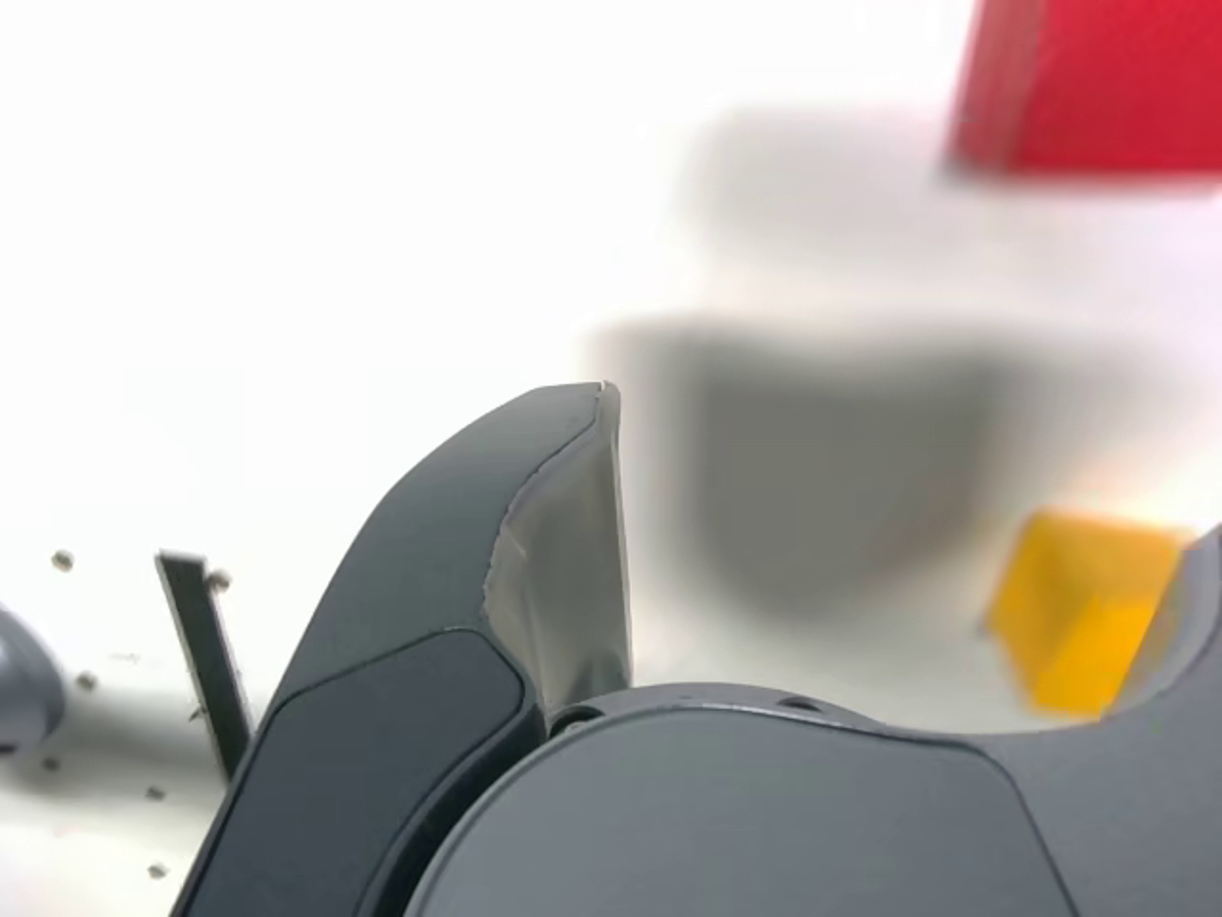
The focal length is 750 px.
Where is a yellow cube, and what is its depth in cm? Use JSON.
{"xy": [1079, 602], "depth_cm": 18.8}
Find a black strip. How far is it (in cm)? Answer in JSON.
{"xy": [207, 650], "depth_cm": 29.5}
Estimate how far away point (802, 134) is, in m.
0.178
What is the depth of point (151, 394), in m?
0.241
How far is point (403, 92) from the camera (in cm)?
18.6
